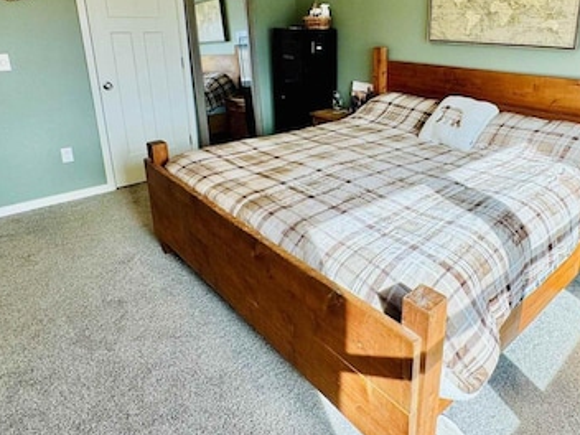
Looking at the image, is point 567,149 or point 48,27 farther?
point 48,27

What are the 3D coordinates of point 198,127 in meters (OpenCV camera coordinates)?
(-0.89, -0.96, 4.38)

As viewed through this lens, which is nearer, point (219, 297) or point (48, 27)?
point (219, 297)

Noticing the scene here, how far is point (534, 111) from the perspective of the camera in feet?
8.43

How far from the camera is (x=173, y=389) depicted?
1955 mm

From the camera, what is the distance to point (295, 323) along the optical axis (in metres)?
1.68

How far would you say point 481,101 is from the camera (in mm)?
2804

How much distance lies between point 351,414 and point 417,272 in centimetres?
55

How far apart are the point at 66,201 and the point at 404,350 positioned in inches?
137

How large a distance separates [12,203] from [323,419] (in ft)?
10.3

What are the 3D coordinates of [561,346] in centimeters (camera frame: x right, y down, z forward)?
(129, 61, 186)

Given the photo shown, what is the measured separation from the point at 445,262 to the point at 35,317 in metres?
2.13

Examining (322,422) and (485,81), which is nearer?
(322,422)

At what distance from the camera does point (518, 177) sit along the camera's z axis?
1.99m

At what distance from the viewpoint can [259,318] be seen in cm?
195

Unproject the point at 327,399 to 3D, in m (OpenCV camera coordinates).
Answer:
(0.17, 0.68, 1.71)

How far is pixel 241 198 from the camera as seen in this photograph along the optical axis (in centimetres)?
205

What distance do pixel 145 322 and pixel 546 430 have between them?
6.16 feet

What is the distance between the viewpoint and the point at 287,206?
1.89 metres

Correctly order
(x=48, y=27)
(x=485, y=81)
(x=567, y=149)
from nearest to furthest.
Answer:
1. (x=567, y=149)
2. (x=485, y=81)
3. (x=48, y=27)

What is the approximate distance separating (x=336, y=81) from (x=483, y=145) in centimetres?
212

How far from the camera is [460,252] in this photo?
4.70 feet

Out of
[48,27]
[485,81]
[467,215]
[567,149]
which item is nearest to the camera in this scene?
[467,215]
